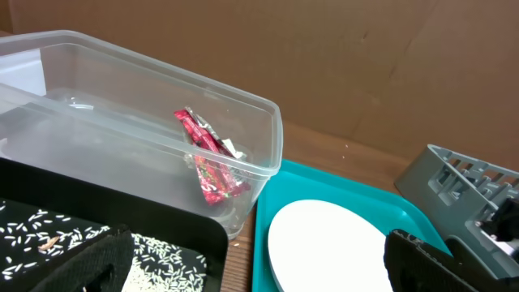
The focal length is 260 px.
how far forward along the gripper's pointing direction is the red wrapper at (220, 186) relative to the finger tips Close to 0.140 m.
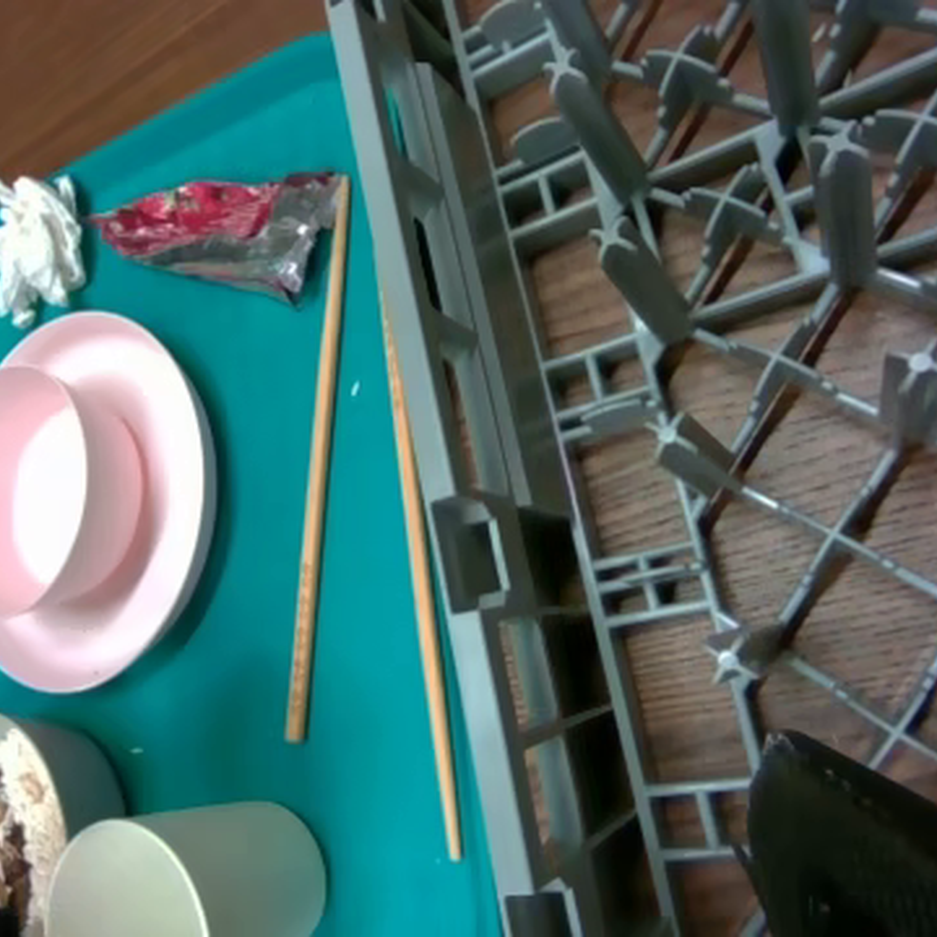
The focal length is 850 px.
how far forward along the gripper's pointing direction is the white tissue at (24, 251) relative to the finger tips Close to 0.377 m.
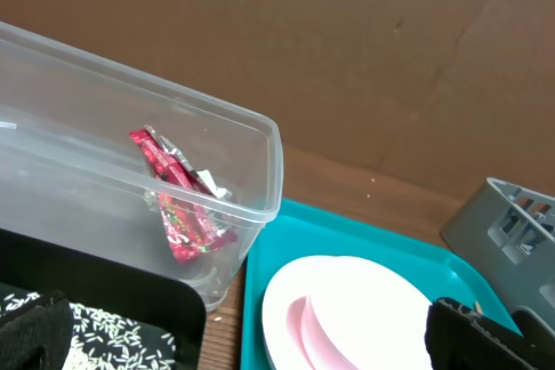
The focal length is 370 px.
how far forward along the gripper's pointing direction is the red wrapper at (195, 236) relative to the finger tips Close to 0.139 m.
